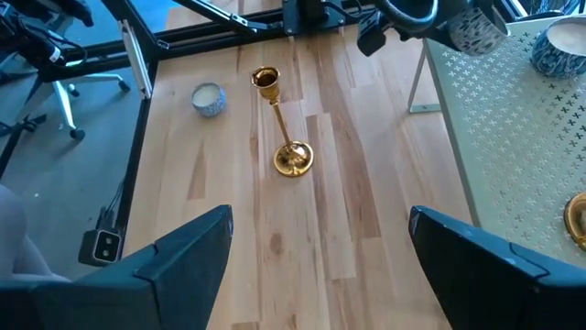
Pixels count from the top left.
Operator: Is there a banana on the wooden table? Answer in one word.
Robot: No
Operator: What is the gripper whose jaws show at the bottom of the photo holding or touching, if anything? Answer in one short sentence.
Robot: The gripper isn't holding or touching anything.
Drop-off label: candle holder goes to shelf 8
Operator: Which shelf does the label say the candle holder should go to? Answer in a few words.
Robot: Shelf 8
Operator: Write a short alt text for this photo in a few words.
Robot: Robot gripper above a wooden tabletop
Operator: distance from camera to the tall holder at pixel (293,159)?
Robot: Roughly 19.2 in.
